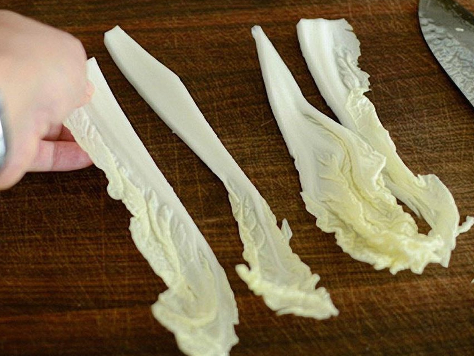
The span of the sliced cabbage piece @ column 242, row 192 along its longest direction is 22 cm.
